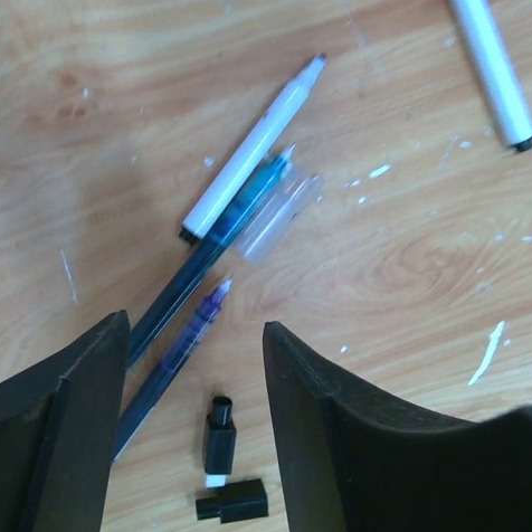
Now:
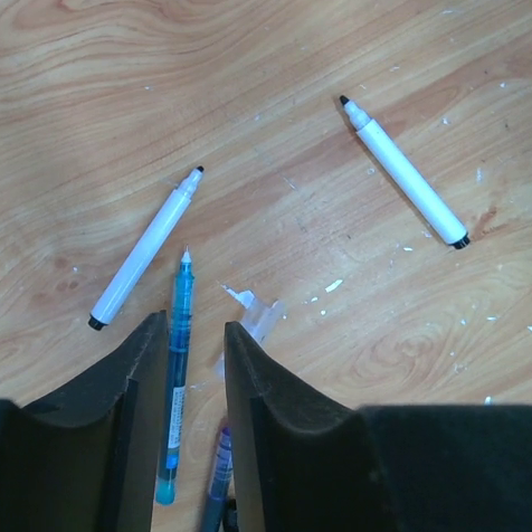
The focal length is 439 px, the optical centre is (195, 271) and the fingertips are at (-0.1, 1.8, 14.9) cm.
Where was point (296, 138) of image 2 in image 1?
out of view
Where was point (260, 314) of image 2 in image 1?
[294, 189]
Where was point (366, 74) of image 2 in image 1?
out of view
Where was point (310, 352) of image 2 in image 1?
[337, 244]
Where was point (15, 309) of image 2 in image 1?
[0, 130]
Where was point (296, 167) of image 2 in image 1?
[371, 18]
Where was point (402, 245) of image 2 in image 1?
[461, 139]
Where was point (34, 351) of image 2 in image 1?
[17, 189]
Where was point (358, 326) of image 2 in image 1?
[394, 223]
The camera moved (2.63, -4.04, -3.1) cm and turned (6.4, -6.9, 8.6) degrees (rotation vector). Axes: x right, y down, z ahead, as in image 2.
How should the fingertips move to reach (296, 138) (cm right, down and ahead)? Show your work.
Same point in image 1: out of view, so can't triangulate
Depth ≈ 19.3 cm
Right of the camera = (x − centre x) × depth / focal length = (296 − 195) × 19.3 / 439 = 4.4 cm
Down from the camera = (y − centre y) × depth / focal length = (138 − 271) × 19.3 / 439 = -5.8 cm
Offset = (right, down, depth) − fingertips = (4.4, -5.8, 19.3) − (-0.1, 1.8, 14.9) = (4.5, -7.6, 4.4) cm
Between the fingers? no
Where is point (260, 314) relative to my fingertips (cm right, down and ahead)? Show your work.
Same point in image 1: (294, 189)
Lens distortion: small
Corrected for the turn = (294, 189) rotated by (-6.4, 6.9, -8.6) degrees = (339, 219)
Parallax in y = 219 − 314 = -95 px
Pixels from centre = 219 − 271 = -52 px
Depth = (focal length × move down − pixels from centre × move ahead) / parallax = (439 × (-4.04) − (-52) × (-3.1)) / (-95) = (-1773.56 − 161.2) / (-95) = -1934.76 / (-95) = 20.4 cm
Right of the camera = (x − centre x) × depth / focal length = (260 − 195) × 20.4 / 439 = 3.0 cm
Down from the camera = (y − centre y) × depth / focal length = (314 − 271) × 20.4 / 439 = 2.0 cm
Offset = (right, down, depth) − fingertips = (3.0, 2.0, 20.4) − (-0.1, 1.8, 14.9) = (3.1, 0.2, 5.5) cm
Between the fingers? no
